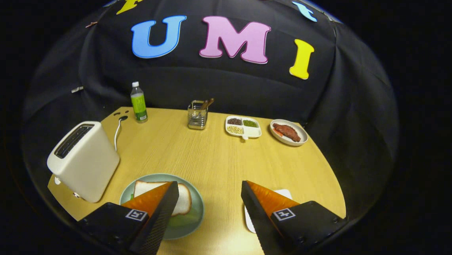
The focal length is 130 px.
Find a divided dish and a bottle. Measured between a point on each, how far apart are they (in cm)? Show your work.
Divided dish: pixel (244, 127), depth ~ 56.0 cm
Bottle: pixel (139, 103), depth ~ 51.7 cm
Gap in the image plane ~ 49.4 cm
Depth gap = 56.0 - 51.7 = 4.3 cm
Total distance = sqrt(gap in the image plane**2 + depth gap**2) = sqrt(49.4**2 + 4.3**2) = 49.6 cm
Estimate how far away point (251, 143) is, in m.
0.49
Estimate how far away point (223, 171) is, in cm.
37.1
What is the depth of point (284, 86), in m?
0.63
